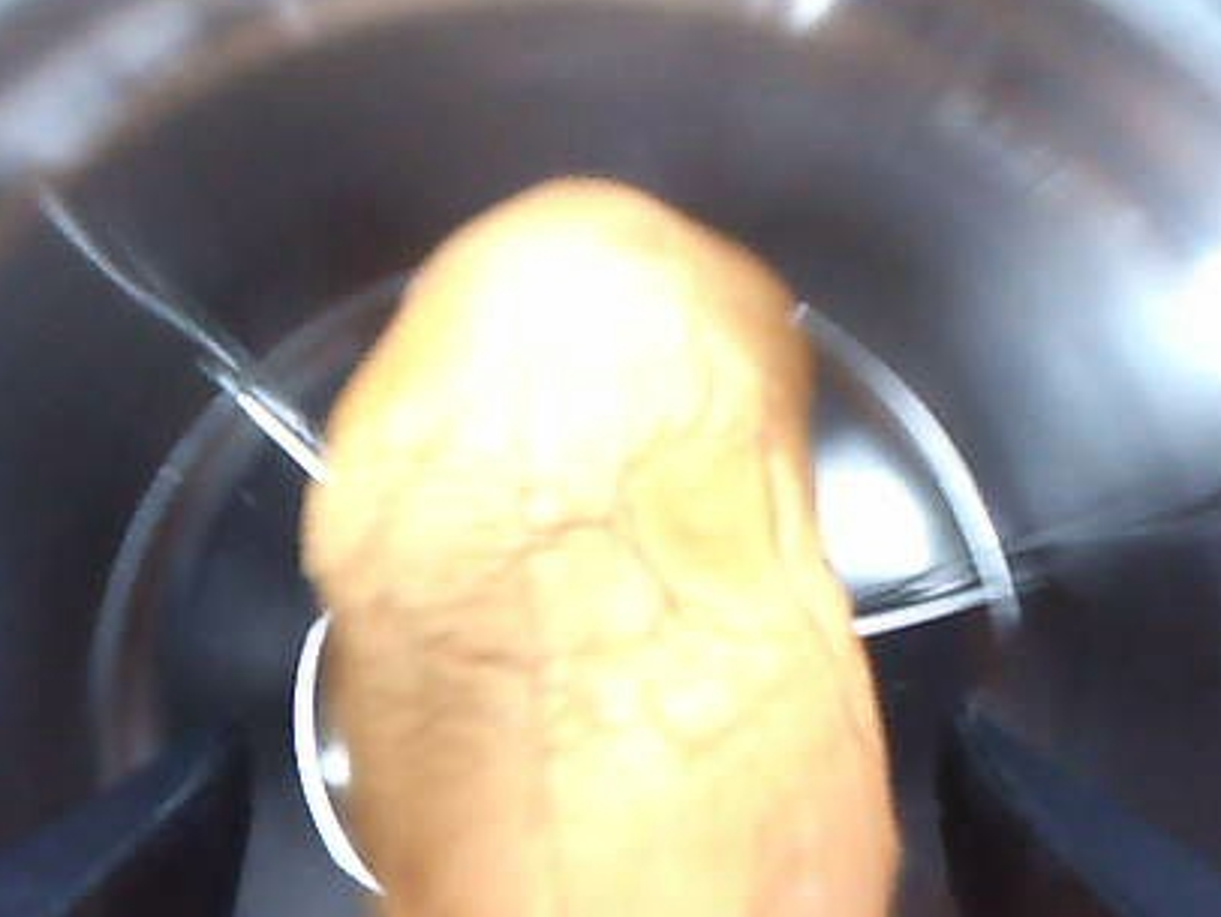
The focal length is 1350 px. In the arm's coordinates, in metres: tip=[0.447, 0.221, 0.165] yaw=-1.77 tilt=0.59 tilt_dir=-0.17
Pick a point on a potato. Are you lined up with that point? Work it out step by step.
Potato: at (615, 813)
Where the gripper would land: (603, 759)
Error right in the image ≈ 0.001 m
Error up in the image ≈ -0.004 m
Image right, in the arm's axes = (cos(yaw), sin(yaw)) = (cos(-1.77), sin(-1.77)) = (-0.198, -0.980)
Image up, in the arm's axes = (-sin(yaw), cos(yaw)) = (0.980, -0.198)
Move = error right · image right + error up · image up = 0.001 · (-0.198, -0.980) + (-0.004) · (0.980, -0.198) = (-0.004, 0.000) m
Goal = tip + move = (0.447, 0.221) + (-0.004, 0.000) = (0.443, 0.221) m
Length of the move = √((-0.004)² + 0.000²) = 0.004 m
Lined up (within 0.02 m)? 0.004 < 0.02, so yes
